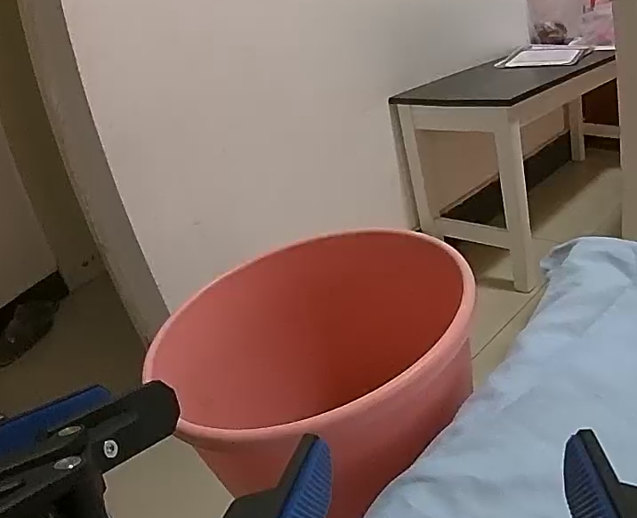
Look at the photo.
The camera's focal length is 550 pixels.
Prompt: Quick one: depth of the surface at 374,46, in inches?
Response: 44.7

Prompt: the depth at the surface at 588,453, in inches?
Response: 3.8

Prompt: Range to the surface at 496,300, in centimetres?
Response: 116.6

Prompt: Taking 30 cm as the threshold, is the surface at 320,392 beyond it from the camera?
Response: Yes.

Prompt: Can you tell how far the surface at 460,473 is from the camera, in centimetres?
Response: 23.5

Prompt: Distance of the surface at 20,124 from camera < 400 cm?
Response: Yes.

